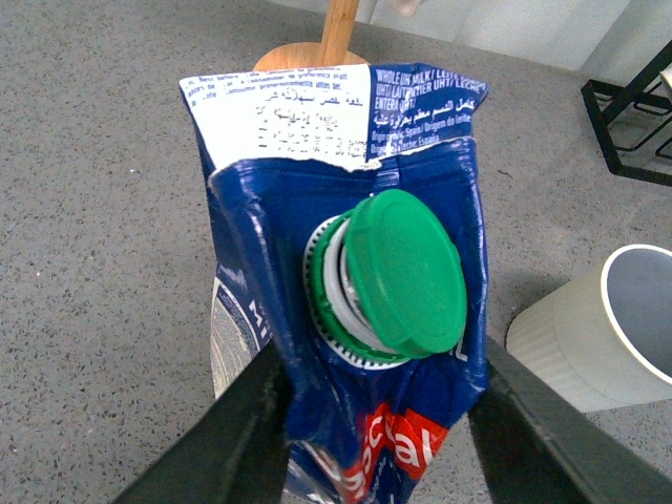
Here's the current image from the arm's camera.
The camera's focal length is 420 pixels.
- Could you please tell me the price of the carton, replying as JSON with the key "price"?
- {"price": "cannot be determined from the photo"}
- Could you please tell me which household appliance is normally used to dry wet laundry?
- A tumble dryer.
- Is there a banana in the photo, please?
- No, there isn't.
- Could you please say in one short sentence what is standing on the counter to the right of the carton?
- A white cup is on the counter to the right of the carton.
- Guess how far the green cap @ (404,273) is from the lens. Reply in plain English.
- Somewhere near 6.9 centimeters.
